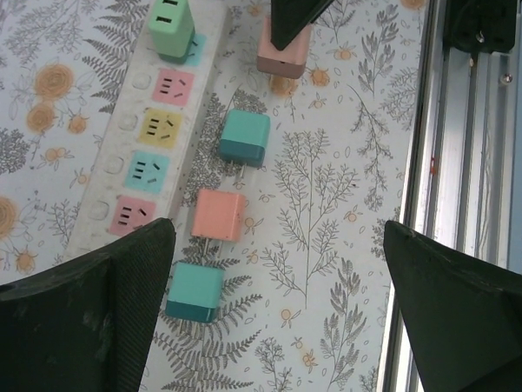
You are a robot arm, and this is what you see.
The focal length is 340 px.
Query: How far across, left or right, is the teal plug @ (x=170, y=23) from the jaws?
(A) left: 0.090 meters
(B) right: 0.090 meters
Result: (A)
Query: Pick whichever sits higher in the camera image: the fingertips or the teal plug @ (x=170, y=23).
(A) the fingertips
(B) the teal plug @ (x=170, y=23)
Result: (B)
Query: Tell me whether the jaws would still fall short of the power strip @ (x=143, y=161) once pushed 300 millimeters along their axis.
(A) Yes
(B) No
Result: (B)
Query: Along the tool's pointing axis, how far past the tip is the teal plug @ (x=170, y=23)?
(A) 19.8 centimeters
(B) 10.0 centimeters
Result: (A)
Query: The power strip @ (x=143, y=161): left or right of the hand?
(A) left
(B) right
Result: (A)
